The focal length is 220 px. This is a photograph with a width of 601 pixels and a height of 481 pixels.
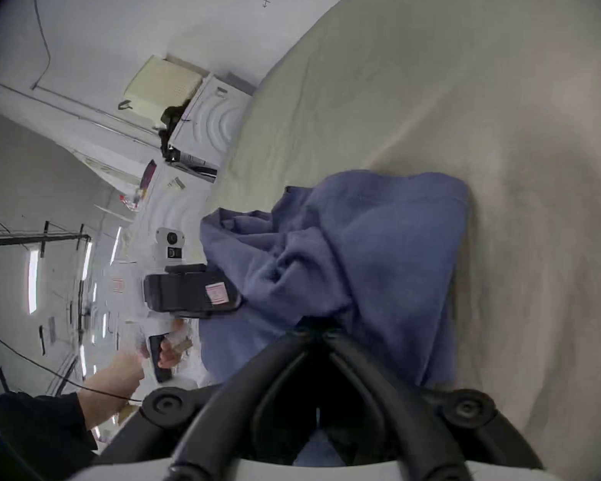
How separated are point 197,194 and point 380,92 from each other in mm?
1150

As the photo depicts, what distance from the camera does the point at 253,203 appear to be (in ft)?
1.13

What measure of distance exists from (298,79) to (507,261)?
46.6 centimetres

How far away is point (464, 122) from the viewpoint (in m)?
0.08

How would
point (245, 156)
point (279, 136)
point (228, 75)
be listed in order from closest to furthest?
point (279, 136) < point (245, 156) < point (228, 75)

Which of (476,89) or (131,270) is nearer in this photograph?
(476,89)

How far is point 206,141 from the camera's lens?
3.641 feet

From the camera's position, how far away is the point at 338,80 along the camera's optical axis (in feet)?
0.73

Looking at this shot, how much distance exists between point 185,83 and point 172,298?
1.56 meters

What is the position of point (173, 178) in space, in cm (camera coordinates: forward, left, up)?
(102.7, 69.7, 31.9)

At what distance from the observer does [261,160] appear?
377mm

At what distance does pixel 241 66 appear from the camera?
1.10 metres

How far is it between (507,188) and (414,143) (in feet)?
0.21

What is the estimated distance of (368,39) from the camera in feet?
0.62

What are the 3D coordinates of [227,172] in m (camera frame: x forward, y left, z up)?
(0.700, 0.254, 0.227)

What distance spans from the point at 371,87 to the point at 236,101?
4.442 feet

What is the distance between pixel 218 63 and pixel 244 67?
0.669ft

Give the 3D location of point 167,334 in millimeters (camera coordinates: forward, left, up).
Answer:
(218, 160, -114)

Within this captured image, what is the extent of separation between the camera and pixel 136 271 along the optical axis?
18.6cm

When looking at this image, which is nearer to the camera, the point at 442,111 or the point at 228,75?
the point at 442,111

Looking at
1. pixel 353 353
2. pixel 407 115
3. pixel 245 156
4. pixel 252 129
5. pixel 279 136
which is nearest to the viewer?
pixel 353 353

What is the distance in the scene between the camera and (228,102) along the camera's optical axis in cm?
115.5

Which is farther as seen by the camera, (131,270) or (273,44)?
(273,44)
